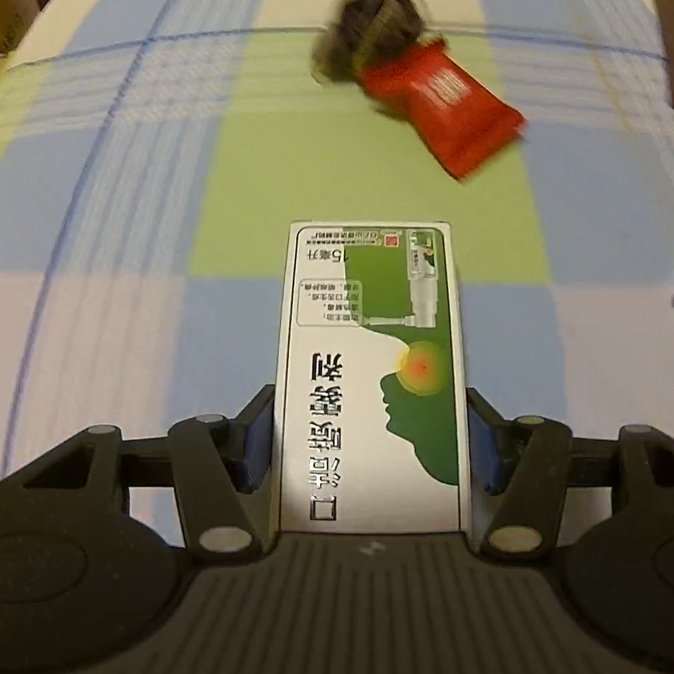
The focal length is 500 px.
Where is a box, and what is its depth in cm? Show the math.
Pixel: (370, 366)
Edge pixels: (277, 377), (463, 377)
Span in the image = 463 - 277 = 186 px
Physical span ~ 5.3 cm
Distance = focal length * physical span / span in the image = 500 * 5.3 / 186 = 14.2 cm
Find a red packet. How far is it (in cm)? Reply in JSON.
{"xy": [442, 111], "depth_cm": 21.6}
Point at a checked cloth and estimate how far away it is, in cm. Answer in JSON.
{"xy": [86, 226], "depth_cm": 20.9}
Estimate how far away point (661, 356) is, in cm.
17.9
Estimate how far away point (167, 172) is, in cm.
22.4
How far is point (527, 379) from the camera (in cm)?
17.6
